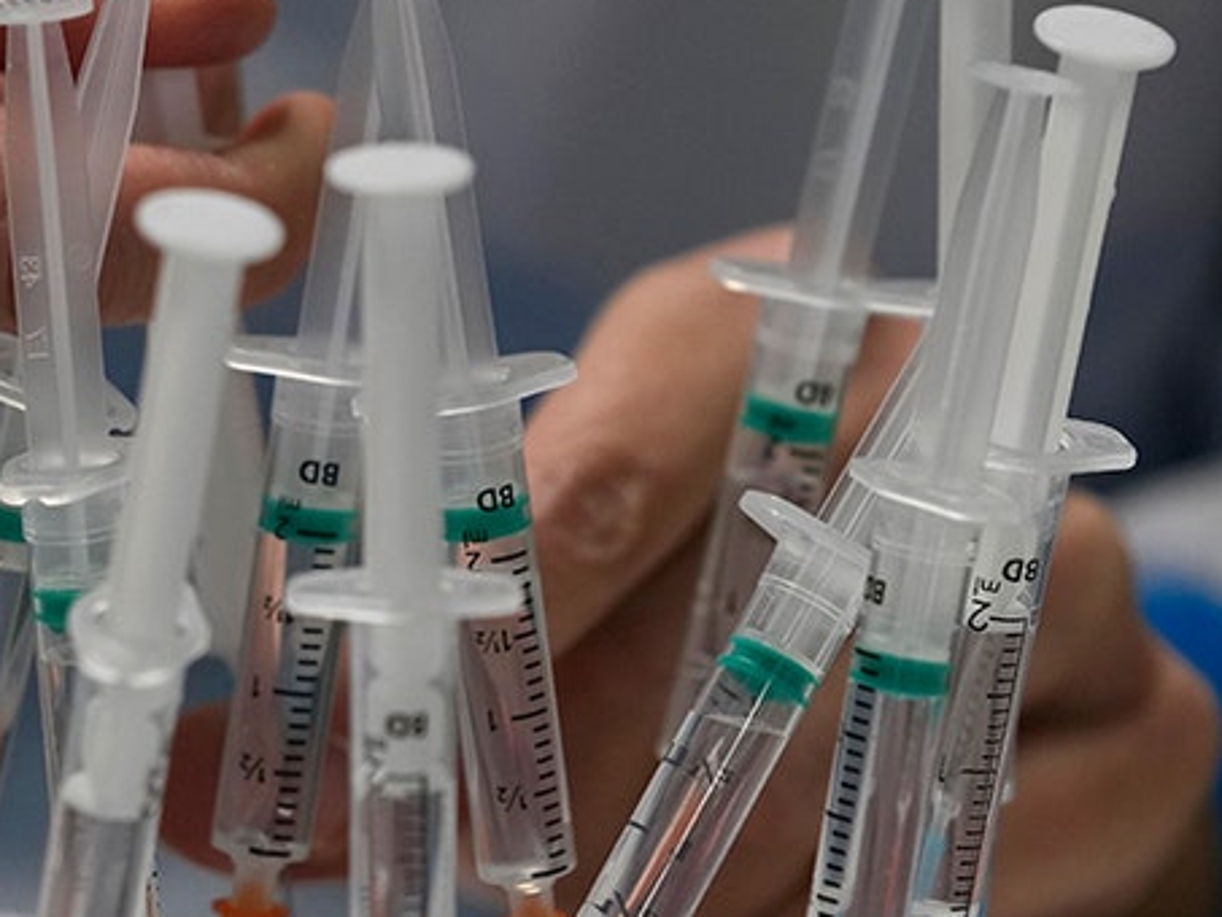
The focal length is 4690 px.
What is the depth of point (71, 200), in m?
0.481
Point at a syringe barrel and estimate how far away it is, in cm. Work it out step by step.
Location: (505, 656)
Edge pixels: (478, 408), (530, 883)
Apparent span = √((530 - 478)² + (883 - 408)²) = 478 px
True span ≈ 5.1 cm
Distance = focal length × true span / apparent span = 4690 × 5.1 / 478 = 50.0 cm
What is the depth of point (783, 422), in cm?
53.2
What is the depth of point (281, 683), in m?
0.510
